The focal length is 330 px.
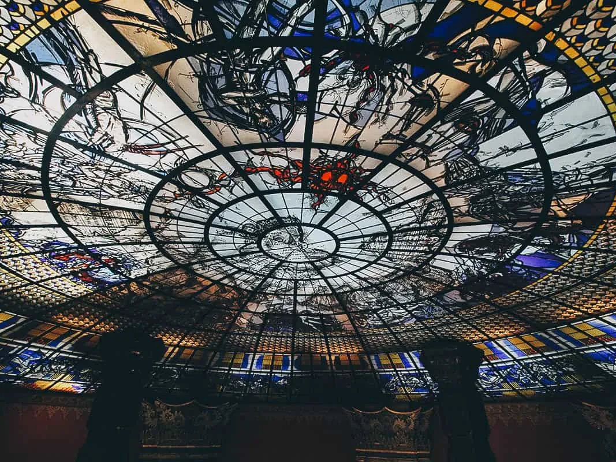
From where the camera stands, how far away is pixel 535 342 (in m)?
11.6

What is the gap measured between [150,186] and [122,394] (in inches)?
274

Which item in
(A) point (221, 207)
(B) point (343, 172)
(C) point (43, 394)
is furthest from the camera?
(C) point (43, 394)

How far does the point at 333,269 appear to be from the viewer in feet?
30.5

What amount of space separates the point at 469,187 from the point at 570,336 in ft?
28.3

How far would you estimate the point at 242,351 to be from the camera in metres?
14.7

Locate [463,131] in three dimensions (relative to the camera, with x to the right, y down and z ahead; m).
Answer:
(2.11, -1.35, 4.61)

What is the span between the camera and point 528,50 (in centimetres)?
346

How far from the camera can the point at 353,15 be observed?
322cm

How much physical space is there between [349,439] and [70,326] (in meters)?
12.4

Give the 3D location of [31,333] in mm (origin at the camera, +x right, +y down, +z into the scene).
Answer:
(-9343, 3459, 11067)

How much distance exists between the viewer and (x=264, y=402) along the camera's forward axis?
15643 mm

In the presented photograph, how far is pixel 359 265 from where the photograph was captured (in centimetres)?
897

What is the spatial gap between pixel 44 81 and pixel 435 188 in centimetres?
573

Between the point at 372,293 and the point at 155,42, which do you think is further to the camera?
the point at 372,293

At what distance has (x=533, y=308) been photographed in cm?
974

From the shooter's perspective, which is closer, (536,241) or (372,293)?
(536,241)

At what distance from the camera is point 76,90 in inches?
155

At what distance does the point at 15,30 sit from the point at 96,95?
90 cm

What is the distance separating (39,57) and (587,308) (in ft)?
41.3

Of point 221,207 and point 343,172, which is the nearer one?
point 343,172

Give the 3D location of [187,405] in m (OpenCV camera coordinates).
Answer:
(-5.38, 7.81, 14.84)

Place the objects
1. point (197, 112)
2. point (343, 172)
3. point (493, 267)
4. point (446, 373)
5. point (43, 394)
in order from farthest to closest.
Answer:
1. point (43, 394)
2. point (446, 373)
3. point (493, 267)
4. point (343, 172)
5. point (197, 112)
